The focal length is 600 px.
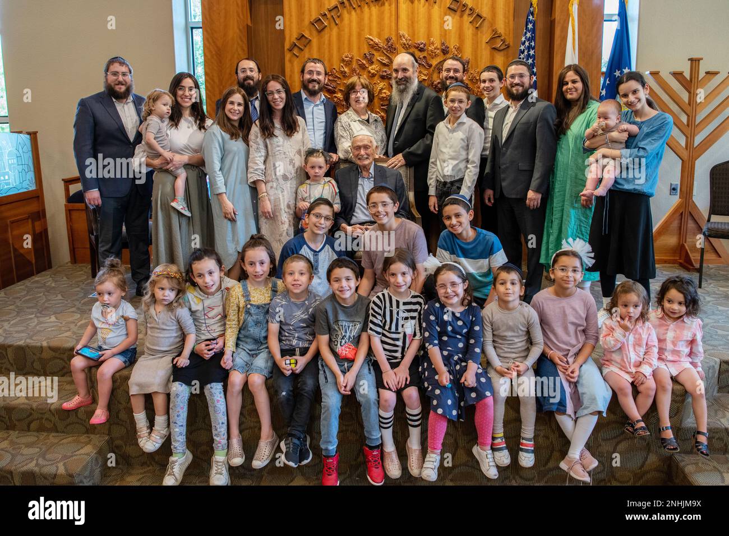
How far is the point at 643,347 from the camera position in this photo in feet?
9.20

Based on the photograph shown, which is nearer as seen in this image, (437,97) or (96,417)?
(96,417)

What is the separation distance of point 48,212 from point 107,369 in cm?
399

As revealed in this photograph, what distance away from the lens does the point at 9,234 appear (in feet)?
17.1

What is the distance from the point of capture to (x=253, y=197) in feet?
12.2

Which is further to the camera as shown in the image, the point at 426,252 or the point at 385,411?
the point at 426,252

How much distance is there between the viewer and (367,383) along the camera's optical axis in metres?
2.81

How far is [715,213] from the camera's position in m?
5.22

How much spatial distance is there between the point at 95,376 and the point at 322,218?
1.43 metres

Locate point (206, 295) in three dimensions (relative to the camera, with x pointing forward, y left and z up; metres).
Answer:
(3.04, 0.80, -0.14)

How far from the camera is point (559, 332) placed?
2.88 meters

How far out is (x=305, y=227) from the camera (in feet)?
11.6

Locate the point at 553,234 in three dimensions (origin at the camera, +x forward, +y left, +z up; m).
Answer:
(3.66, -1.16, 0.21)

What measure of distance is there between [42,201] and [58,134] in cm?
83

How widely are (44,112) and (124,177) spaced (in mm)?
2692

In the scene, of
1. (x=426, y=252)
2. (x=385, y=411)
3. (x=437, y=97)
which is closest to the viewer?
(x=385, y=411)

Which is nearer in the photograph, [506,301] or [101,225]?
[506,301]

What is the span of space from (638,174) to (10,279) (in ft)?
16.5

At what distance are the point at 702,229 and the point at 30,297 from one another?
5.39m

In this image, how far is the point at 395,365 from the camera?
113 inches

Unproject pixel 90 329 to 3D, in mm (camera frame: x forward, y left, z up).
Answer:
(3053, 1407, -318)

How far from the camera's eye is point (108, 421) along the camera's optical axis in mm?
3051

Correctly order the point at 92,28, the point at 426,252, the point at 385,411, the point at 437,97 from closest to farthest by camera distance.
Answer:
the point at 385,411
the point at 426,252
the point at 437,97
the point at 92,28
